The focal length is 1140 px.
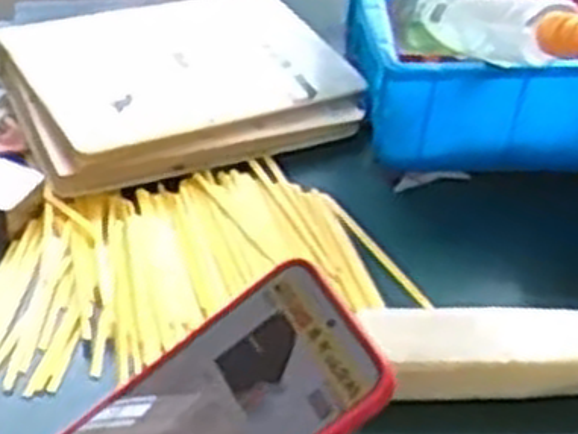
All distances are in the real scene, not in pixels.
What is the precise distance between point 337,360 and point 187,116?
10.93 inches

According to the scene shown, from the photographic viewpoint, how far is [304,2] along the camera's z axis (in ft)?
2.870

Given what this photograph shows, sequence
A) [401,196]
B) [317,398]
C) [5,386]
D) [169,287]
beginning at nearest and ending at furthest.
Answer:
[317,398]
[5,386]
[169,287]
[401,196]

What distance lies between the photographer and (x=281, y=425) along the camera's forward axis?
1.505 feet

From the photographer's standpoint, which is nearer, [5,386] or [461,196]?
[5,386]

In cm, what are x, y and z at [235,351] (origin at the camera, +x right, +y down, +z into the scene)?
(-2.3, 5.7, 48.2)

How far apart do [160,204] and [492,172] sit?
8.29 inches

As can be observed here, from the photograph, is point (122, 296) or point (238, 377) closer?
point (238, 377)

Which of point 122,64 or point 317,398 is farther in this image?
point 122,64

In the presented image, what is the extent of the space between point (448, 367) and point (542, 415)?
6.1 cm

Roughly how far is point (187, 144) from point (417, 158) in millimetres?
143

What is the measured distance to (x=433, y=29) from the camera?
702 millimetres

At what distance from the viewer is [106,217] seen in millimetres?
652

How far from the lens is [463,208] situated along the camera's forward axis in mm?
703

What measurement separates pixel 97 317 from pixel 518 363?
21.7 cm

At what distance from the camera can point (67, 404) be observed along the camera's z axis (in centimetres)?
55.6

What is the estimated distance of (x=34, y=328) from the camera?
592 mm

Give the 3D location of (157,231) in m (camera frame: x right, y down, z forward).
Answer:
(-0.077, 0.008, 0.658)

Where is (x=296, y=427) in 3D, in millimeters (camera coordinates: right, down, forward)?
(3, 83, 455)

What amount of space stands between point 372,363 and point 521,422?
0.552 ft

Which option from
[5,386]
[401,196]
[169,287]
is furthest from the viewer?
[401,196]

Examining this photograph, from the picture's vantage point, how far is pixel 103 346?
588mm

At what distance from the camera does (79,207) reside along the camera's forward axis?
65.7cm
